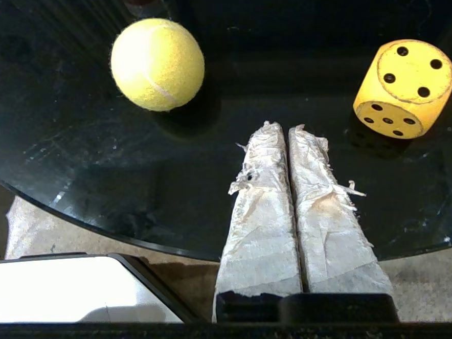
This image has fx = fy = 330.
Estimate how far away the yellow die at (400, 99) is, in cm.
20.6
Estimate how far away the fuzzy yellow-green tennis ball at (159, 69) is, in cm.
21.8
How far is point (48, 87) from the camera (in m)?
0.283
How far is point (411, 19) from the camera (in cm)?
26.1
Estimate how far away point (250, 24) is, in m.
0.278
